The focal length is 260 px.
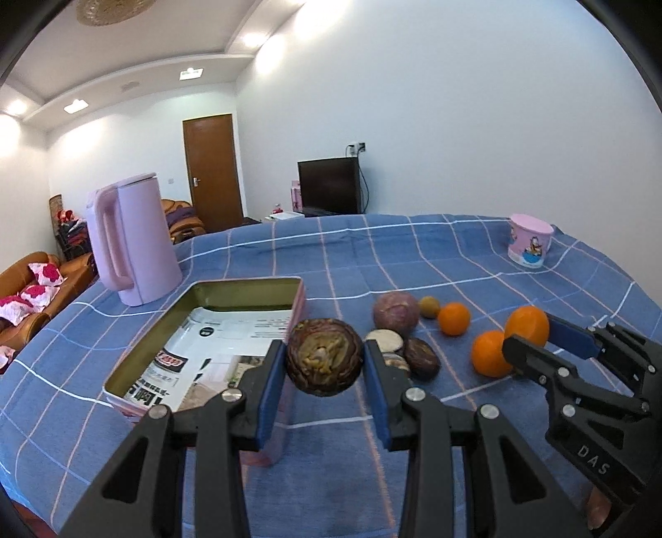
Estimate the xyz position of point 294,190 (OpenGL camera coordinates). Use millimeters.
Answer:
(-287, 897, -2345)

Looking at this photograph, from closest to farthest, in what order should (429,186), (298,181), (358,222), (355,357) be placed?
(355,357)
(358,222)
(429,186)
(298,181)

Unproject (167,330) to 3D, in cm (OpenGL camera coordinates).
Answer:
(-17.2, -5.2, -23.8)

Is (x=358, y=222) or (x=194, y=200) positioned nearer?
(x=358, y=222)

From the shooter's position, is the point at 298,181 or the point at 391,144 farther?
the point at 298,181

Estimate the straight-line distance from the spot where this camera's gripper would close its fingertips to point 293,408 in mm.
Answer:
86

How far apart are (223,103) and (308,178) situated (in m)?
2.989

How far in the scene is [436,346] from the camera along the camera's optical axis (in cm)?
23.0

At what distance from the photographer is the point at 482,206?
1043 millimetres

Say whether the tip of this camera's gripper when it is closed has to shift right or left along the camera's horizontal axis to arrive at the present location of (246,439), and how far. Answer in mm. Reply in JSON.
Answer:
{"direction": "left", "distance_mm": 23}

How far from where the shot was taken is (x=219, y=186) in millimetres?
3833

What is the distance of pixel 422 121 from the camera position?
1.136 meters

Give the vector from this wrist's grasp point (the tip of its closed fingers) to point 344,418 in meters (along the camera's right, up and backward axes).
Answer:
(0.015, -0.066, -0.040)

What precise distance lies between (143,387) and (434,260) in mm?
461

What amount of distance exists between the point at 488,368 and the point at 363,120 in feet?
5.871

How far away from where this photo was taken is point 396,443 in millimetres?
64

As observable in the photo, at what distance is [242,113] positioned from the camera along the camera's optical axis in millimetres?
3259

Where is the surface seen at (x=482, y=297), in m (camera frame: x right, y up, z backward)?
(0.217, -0.019, -0.297)

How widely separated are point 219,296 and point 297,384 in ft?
0.773

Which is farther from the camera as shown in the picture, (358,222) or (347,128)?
(347,128)

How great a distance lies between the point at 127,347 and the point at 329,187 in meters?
1.800

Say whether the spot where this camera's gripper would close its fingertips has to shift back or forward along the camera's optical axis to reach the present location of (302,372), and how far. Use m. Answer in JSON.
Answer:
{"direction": "back", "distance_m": 0.030}

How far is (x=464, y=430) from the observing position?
6.1 cm

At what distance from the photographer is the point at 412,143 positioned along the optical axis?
1.260 metres

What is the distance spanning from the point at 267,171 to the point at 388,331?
10.910ft

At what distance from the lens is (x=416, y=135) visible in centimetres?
120.6

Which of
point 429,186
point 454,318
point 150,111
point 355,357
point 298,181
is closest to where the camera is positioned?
point 355,357
